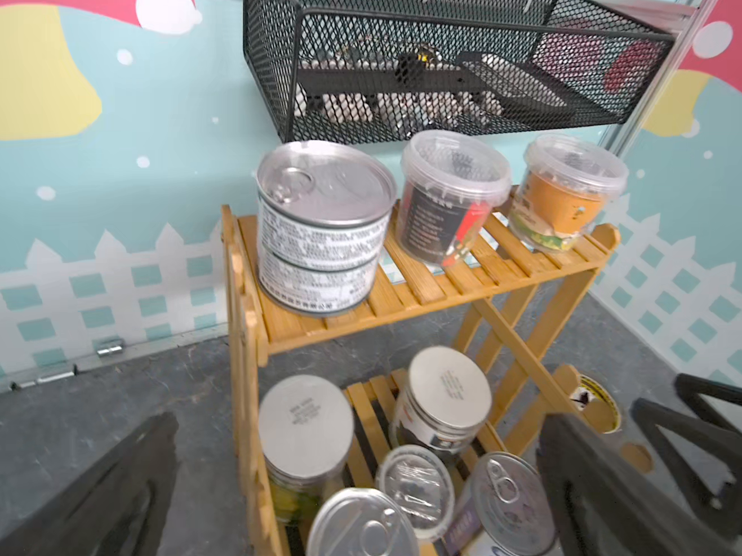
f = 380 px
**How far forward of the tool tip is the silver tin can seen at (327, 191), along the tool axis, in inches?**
5 in.

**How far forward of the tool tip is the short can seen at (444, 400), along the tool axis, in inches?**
7 in.

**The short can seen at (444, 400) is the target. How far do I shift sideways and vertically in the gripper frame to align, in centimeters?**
The gripper should go 9 cm to the right and 22 cm down.

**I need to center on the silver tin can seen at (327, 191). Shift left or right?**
left

